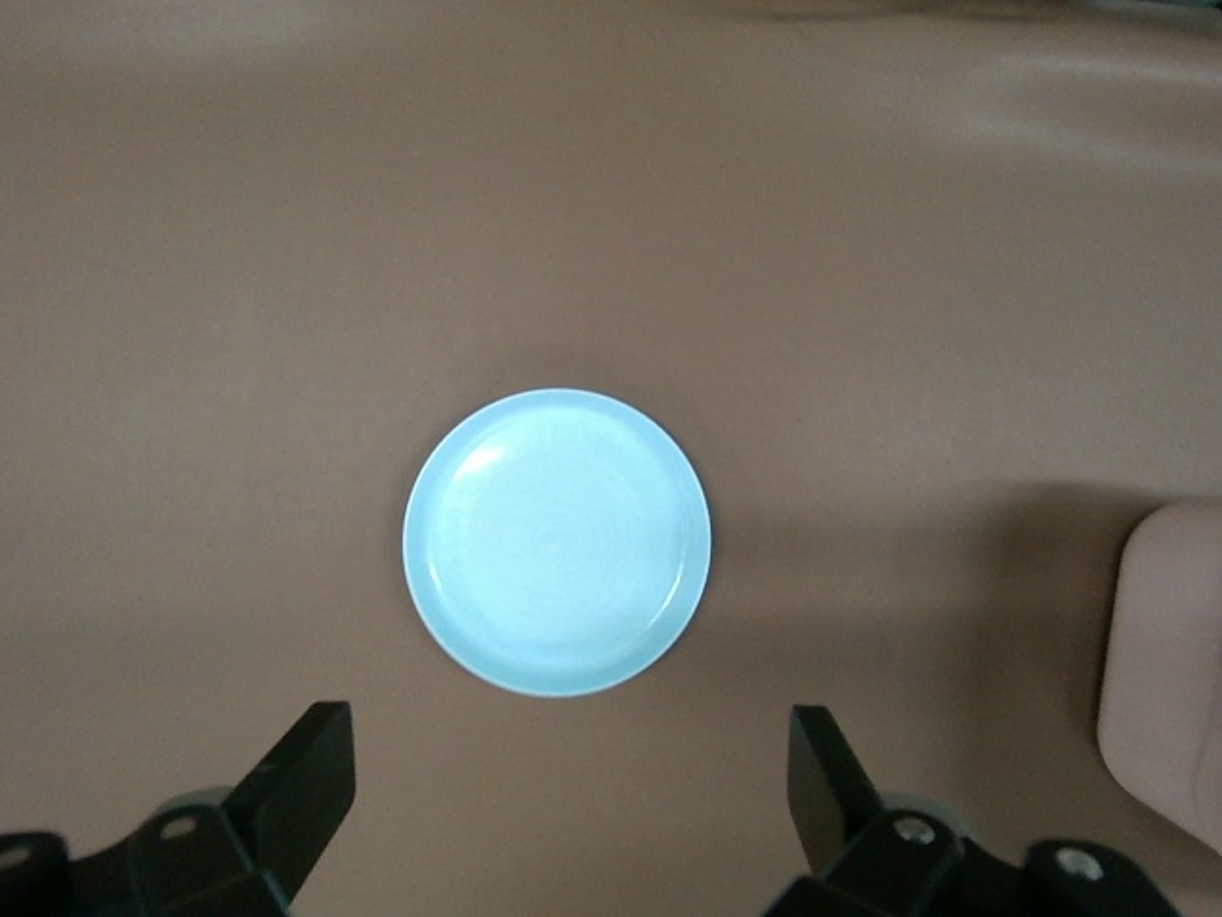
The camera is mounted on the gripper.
How far does the camera sit from the light blue plate? (in millimeters) Return JSON.
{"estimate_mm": 461}

I'm curious how wide the light blue plate is. (in millimeters) Return JSON.
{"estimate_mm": 185}

